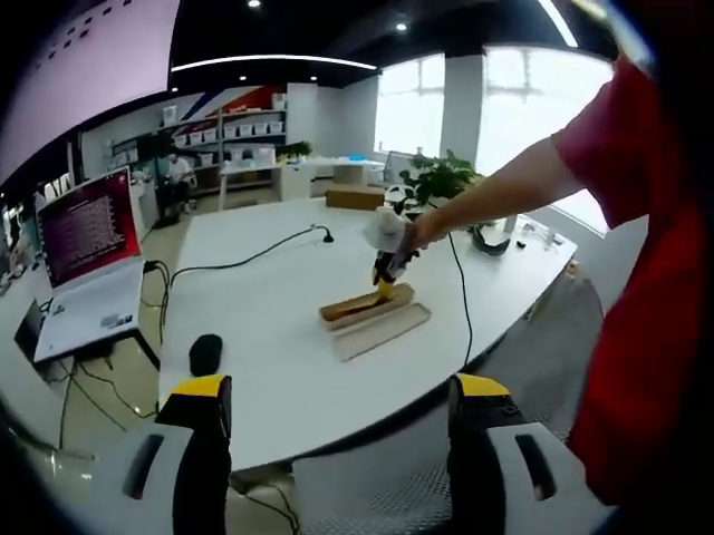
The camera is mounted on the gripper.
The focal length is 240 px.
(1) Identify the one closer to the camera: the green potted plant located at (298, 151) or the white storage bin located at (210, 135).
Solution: green potted plant
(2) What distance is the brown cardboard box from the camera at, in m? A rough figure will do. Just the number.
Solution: 1.16
